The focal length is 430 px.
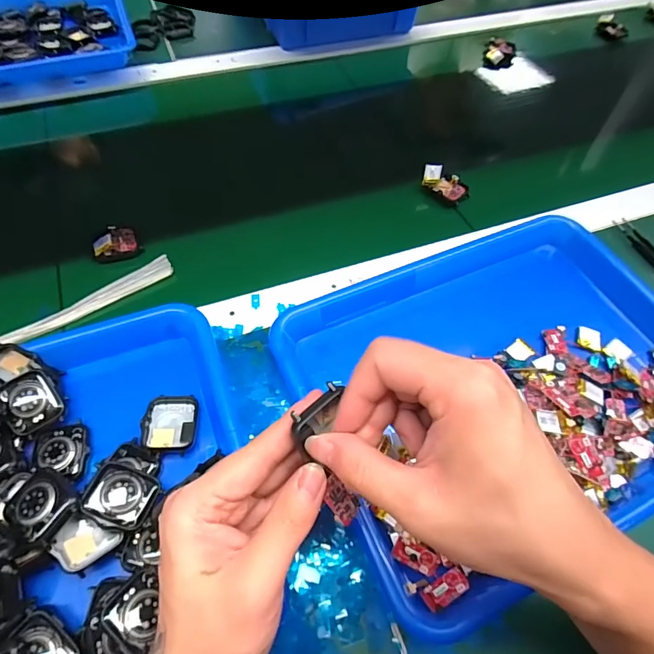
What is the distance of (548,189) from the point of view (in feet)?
3.755

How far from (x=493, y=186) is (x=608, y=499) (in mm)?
1104

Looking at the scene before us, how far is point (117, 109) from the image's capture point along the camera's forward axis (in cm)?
61.6

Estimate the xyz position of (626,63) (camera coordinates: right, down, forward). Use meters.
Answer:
(0.646, -0.568, 0.917)

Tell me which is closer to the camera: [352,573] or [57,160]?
[352,573]

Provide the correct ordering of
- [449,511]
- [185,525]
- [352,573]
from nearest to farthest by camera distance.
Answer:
[449,511]
[185,525]
[352,573]

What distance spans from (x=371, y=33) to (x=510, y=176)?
0.707 metres

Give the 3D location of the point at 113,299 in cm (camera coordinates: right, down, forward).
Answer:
(-19.5, -2.5, 38.8)

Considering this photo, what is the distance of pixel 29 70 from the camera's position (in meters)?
0.535

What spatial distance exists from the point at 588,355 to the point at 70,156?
113.8cm

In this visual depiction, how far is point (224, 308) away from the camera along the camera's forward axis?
38.6 cm

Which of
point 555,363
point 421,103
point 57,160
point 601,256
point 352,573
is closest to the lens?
point 352,573

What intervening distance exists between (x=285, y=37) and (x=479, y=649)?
74.0cm

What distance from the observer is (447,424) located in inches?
6.65

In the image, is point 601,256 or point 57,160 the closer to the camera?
point 601,256

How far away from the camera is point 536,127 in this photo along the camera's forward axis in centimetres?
110.0

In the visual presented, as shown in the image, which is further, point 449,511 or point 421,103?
point 421,103

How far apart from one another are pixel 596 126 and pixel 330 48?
0.773 metres

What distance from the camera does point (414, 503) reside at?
0.173m

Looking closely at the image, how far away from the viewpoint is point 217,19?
0.667m

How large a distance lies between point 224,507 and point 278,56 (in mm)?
651

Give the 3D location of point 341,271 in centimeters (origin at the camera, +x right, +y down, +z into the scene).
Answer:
(1.4, -5.4, 41.8)

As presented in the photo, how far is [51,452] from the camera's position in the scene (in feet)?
0.986
